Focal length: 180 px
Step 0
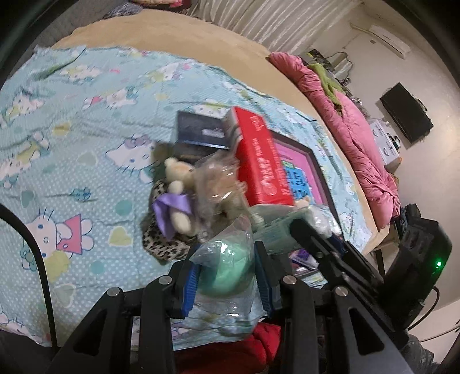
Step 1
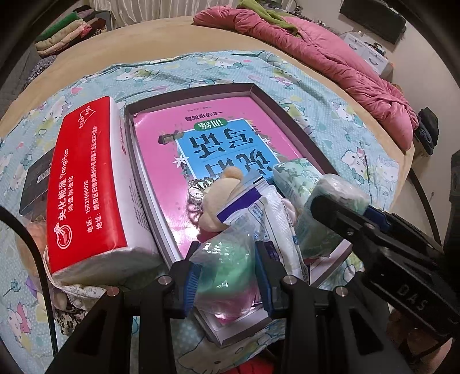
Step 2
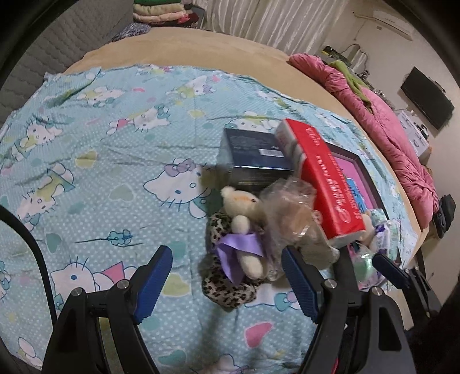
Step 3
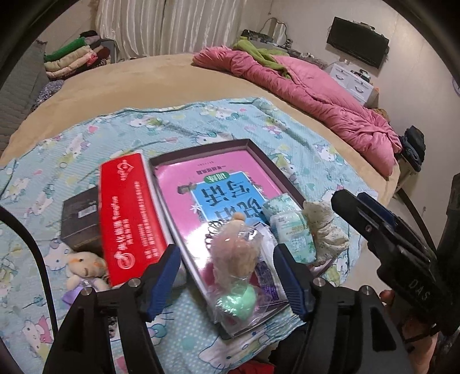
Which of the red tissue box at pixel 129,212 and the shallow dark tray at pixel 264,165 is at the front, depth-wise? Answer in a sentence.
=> The red tissue box is closer to the camera.
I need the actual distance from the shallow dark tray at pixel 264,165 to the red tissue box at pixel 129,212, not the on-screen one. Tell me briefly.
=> roughly 283 mm
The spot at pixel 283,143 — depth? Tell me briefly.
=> Estimated at 450 mm.
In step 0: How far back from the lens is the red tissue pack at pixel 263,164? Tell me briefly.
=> Depth: 222 mm.
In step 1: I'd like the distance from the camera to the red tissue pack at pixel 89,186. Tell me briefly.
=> About 92 mm.
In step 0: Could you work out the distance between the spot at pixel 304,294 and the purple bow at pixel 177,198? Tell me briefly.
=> About 157 mm, straight-line.
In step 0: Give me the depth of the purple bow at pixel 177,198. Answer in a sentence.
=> The depth is 187 mm.
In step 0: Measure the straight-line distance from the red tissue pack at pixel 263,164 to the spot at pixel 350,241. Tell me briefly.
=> Estimated: 426 mm.
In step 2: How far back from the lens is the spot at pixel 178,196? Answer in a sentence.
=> It's roughly 210 mm from the lens.
